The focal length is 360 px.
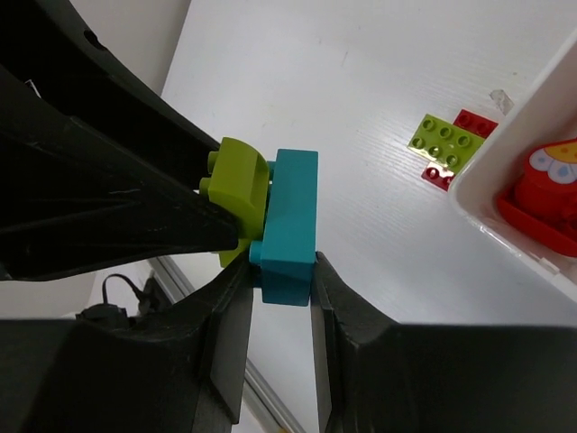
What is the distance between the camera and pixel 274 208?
0.465ft

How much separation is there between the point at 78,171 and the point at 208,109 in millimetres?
470

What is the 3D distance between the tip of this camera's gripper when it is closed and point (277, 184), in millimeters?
32

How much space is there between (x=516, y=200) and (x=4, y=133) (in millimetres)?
278

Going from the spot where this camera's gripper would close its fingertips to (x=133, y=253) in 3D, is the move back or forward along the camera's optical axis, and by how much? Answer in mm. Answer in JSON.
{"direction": "back", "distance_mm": 20}

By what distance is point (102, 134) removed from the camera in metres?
0.11

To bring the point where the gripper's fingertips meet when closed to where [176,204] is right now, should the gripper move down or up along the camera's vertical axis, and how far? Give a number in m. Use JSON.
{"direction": "up", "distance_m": 0.022}

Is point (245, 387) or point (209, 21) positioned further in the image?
point (209, 21)

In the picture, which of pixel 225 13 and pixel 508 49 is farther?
pixel 225 13

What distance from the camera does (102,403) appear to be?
0.04 m

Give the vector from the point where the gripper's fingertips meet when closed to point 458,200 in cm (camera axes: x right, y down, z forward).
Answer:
(10.5, -2.7, 6.7)

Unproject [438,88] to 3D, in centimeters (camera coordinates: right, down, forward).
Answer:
(12.8, -11.3, 31.7)

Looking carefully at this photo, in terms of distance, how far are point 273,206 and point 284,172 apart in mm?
20

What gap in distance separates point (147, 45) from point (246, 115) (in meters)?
0.28

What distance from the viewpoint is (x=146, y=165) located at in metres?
0.12

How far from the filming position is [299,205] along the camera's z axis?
0.472ft

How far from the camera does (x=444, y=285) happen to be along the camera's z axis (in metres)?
0.30

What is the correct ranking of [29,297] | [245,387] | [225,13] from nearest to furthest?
[245,387] → [225,13] → [29,297]

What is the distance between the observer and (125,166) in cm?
11.1

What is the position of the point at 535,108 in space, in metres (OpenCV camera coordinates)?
(0.139, -0.061, 0.203)

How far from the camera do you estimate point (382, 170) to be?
0.35 metres

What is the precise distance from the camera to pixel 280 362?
42.2 centimetres

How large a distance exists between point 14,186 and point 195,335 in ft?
0.28

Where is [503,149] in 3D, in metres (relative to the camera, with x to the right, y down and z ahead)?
(0.127, -0.040, 0.215)

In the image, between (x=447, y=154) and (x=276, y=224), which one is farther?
(x=447, y=154)

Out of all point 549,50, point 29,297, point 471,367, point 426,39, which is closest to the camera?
point 471,367

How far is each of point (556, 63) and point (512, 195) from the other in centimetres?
9.3
